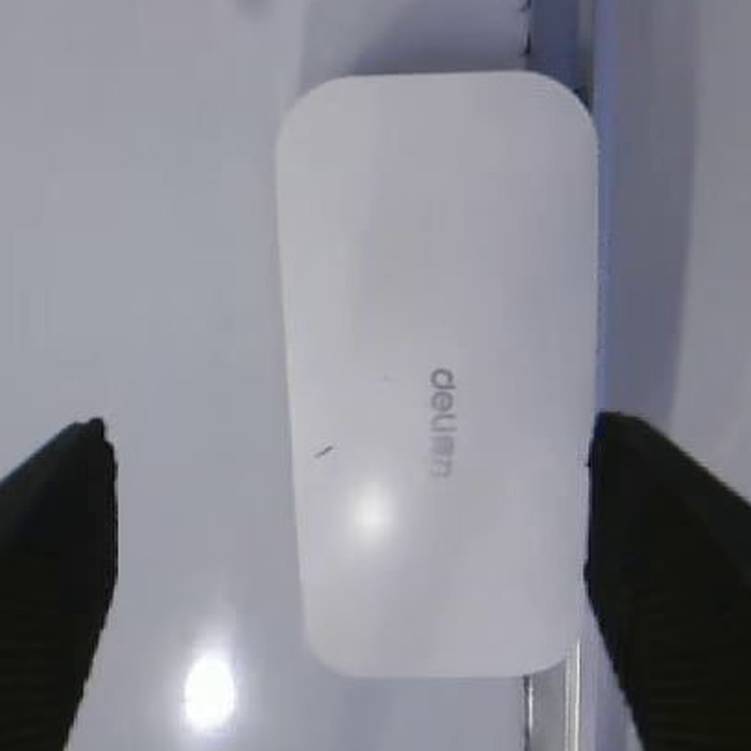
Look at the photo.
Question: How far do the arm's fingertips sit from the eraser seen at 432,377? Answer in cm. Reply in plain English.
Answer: The gap from the gripper tips to the eraser seen at 432,377 is around 6.2 cm.

